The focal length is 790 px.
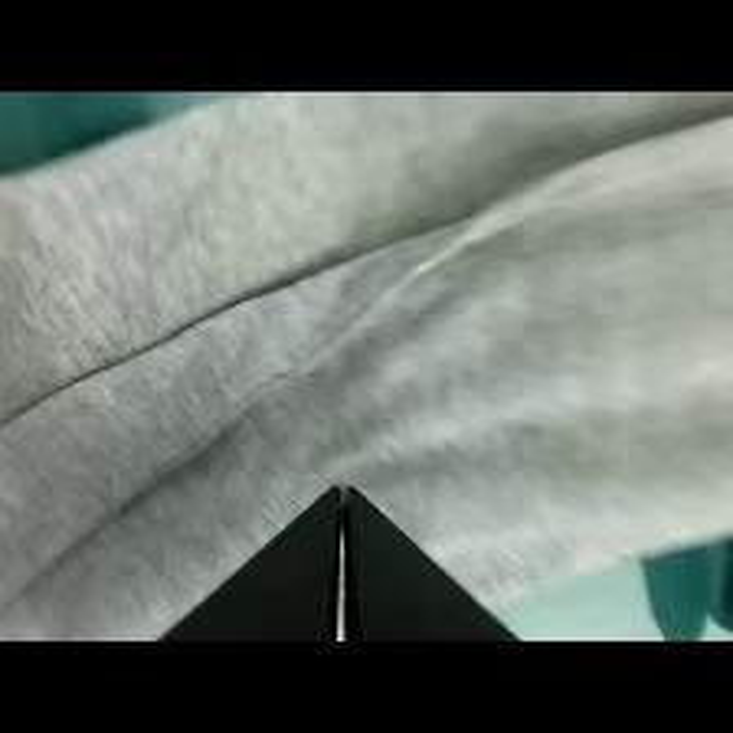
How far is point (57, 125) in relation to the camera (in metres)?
0.153

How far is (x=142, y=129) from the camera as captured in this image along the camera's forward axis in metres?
0.166

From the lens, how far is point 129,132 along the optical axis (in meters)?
0.164

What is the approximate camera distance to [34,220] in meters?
0.151

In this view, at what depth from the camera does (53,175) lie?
153mm

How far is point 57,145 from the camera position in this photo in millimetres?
154
